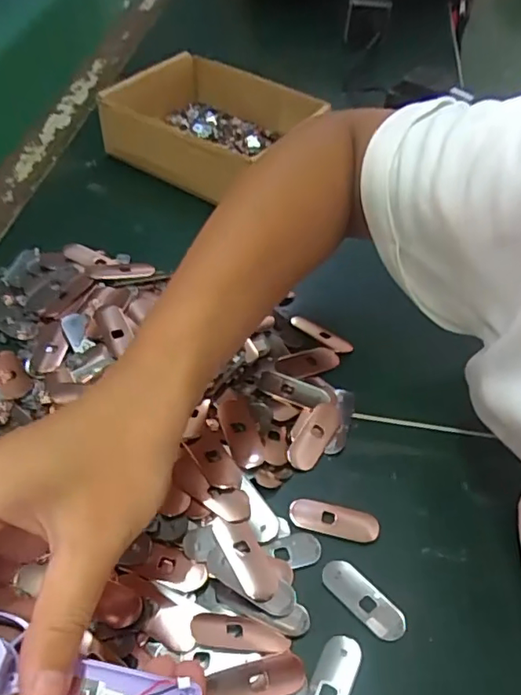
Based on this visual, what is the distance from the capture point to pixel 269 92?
585 millimetres

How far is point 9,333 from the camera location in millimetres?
388

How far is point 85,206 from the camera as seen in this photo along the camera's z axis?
50.0 centimetres

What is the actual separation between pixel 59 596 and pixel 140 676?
0.043 meters

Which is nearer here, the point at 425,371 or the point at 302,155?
the point at 302,155

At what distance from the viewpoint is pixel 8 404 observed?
1.107ft

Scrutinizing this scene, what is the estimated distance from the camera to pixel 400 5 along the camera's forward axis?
0.932m

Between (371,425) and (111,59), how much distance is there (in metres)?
0.593

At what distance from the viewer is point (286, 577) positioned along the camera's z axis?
272 millimetres

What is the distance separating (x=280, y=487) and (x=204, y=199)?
0.304 m

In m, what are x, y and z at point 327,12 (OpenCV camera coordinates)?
(0.097, -0.464, 0.900)

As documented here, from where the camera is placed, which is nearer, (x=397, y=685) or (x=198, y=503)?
(x=397, y=685)

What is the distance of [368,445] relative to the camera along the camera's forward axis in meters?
0.342

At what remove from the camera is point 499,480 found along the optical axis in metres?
0.329

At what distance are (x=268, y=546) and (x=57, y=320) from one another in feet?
0.714

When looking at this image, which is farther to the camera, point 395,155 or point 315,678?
point 395,155

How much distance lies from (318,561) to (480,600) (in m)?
0.088

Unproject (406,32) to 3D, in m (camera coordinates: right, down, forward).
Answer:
(0.227, -0.473, 0.969)

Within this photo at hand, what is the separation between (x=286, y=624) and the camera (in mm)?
254

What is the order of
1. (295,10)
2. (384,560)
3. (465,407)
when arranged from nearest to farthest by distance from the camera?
(384,560), (465,407), (295,10)

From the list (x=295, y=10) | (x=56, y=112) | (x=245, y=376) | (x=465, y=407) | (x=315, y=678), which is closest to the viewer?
(x=315, y=678)

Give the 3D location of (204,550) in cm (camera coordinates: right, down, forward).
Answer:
(-2.9, 10.6, 27.4)

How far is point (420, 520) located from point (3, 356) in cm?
28.4
